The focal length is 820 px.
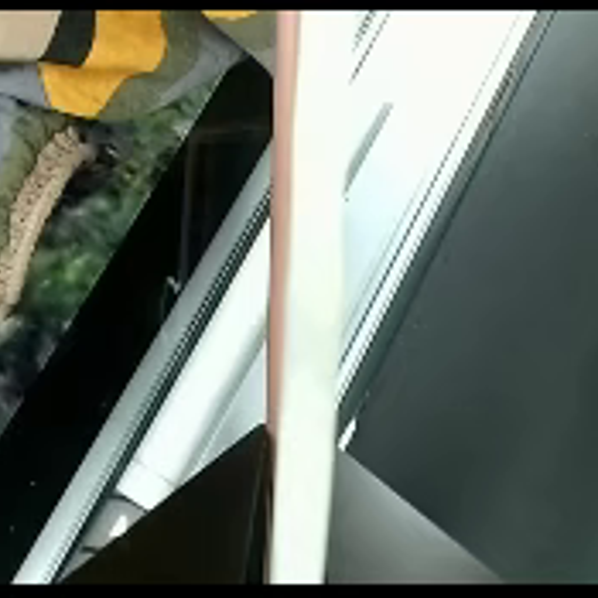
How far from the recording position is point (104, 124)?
0.341 m

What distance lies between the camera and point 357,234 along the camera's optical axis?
1.140 feet

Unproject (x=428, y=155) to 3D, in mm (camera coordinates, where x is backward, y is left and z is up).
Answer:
(-362, -57, 63)

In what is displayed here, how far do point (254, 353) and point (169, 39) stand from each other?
126 mm

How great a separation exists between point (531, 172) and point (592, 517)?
0.452ft

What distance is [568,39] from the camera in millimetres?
360

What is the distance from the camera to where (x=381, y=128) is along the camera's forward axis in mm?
363

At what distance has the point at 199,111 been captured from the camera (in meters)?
0.350

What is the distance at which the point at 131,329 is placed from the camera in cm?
32.5

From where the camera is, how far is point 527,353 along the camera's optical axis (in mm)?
320

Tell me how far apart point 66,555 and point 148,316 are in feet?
0.316

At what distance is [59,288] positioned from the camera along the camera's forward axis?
323mm

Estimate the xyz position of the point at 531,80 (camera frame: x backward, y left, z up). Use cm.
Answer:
(-35.0, -9.8, 9.2)

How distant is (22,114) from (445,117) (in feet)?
0.603

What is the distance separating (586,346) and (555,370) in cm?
1.7

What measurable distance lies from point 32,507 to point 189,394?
0.237 feet

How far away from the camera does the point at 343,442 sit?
299 mm

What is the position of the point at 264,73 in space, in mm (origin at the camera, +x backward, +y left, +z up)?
(-359, 15, 98)
